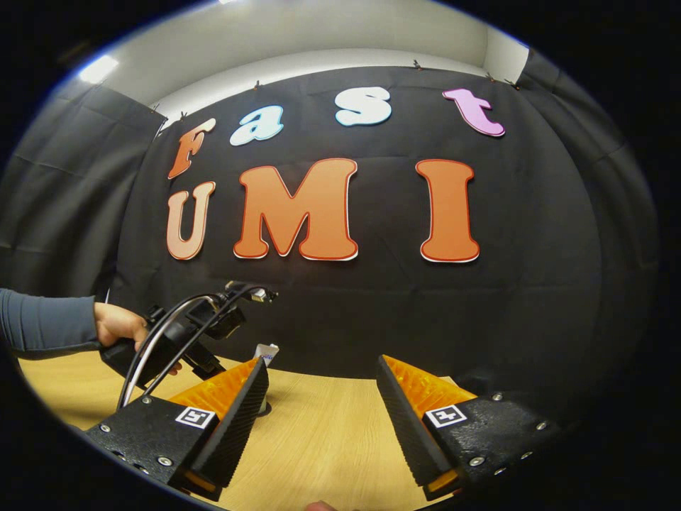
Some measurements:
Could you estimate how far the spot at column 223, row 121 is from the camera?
0.708m
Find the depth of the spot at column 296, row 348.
0.558m
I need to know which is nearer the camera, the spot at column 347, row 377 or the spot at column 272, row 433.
the spot at column 272, row 433
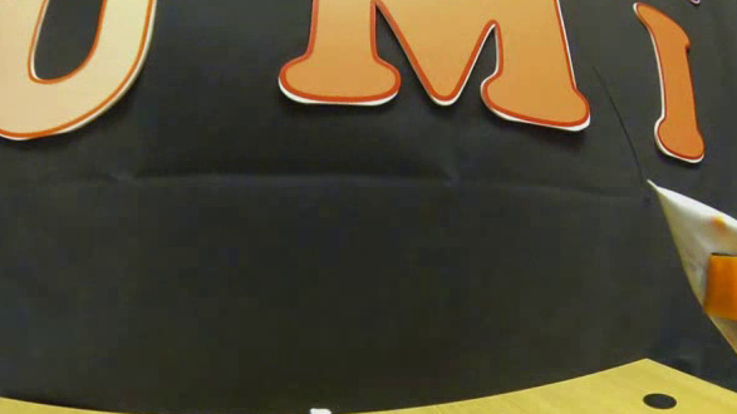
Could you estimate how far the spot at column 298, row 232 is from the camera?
0.420m
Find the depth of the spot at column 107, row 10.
0.361m
